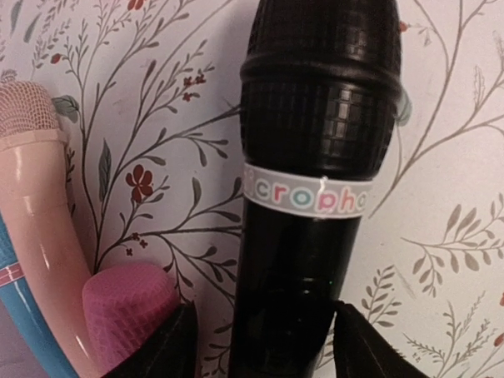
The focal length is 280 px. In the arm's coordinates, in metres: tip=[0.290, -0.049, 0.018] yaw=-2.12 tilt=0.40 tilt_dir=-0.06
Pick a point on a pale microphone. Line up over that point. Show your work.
Pale microphone: pixel (34, 206)
Where the gripper would land: (264, 318)
Error right in the image ≈ -0.097 m
Error up in the image ≈ 0.038 m
Image right, in the arm's axes = (cos(yaw), sin(yaw)) = (cos(-2.12), sin(-2.12)) = (-0.522, -0.853)
Image up, in the arm's axes = (-sin(yaw), cos(yaw)) = (0.853, -0.522)
Move = error right × image right + error up × image up = -0.097 × (-0.522, -0.853) + 0.038 × (0.853, -0.522) = (0.083, 0.063) m
Target = tip + move = (0.290, -0.049) + (0.083, 0.063) = (0.373, 0.014) m
Distance to move = √(0.083² + 0.063²) = 0.104 m
Lined up before moving (within 0.02 m)? 0.104 ≥ 0.02, so no
